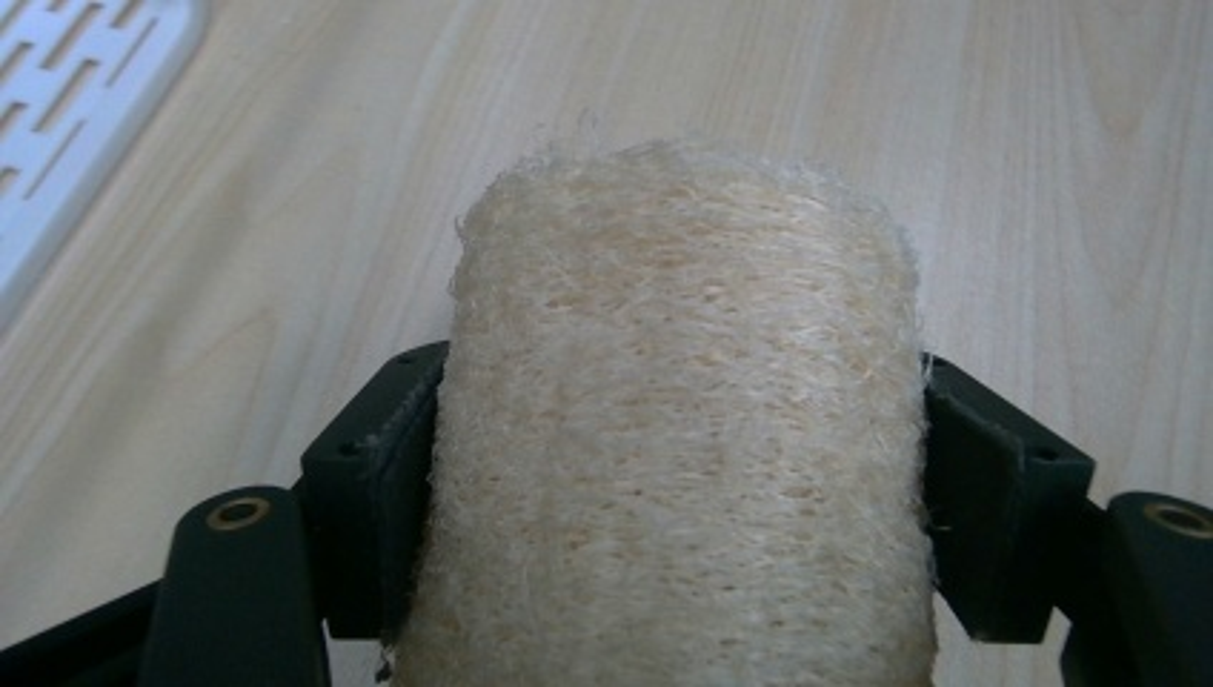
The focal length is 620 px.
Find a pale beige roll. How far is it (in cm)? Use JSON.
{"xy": [679, 539], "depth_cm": 5.9}
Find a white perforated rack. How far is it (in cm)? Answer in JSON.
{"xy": [95, 52], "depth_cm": 14.9}
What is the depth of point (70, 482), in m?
0.117
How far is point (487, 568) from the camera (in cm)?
6.4
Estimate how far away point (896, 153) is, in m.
0.141
